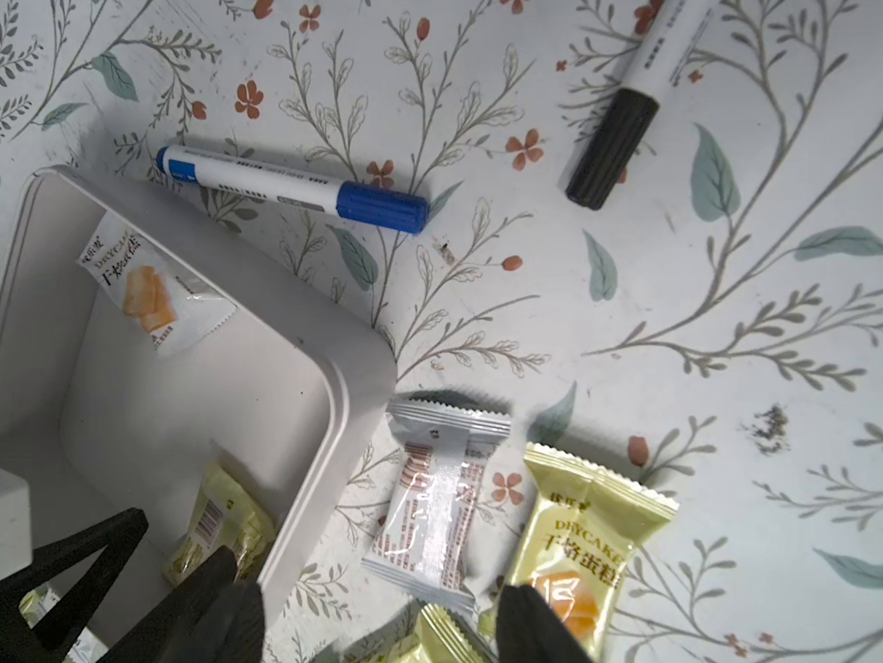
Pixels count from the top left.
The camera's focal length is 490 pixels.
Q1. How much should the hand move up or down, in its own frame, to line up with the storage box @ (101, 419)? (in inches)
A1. 3.7 inches down

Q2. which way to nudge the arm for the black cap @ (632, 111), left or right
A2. right

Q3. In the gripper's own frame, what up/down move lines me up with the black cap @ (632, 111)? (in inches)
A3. 2.9 inches up

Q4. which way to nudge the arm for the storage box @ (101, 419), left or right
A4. left

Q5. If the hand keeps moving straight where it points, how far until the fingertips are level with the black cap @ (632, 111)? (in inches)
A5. 4.8 inches

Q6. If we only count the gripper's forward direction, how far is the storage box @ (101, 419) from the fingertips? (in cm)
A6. 18.4 centimetres

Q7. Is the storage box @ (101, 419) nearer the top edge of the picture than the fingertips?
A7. yes

